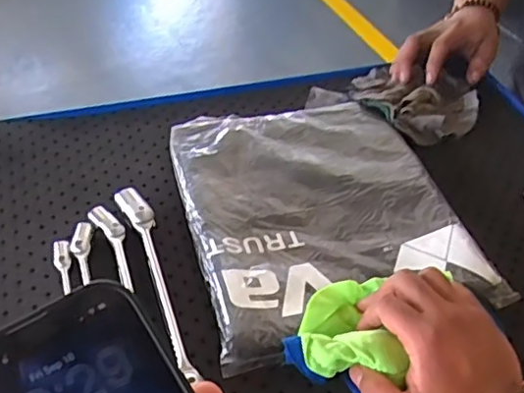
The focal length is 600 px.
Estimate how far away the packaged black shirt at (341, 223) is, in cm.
58.3
